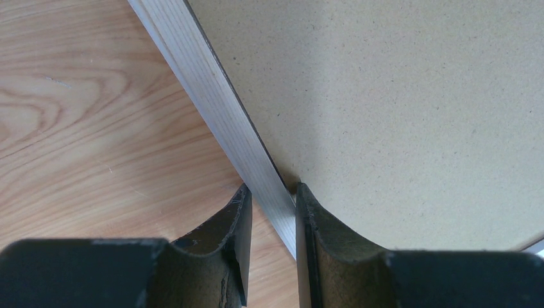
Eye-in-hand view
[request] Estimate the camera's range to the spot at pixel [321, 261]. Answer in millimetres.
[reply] Around 66 mm.
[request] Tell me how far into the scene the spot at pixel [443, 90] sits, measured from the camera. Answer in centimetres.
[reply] Its depth is about 14.9 cm.
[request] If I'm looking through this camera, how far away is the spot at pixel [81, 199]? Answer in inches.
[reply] About 5.1 in.
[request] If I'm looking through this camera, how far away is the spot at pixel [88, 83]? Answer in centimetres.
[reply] Approximately 10.8 cm.
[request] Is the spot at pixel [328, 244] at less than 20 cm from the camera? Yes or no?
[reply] yes
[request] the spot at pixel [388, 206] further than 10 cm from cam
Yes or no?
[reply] yes
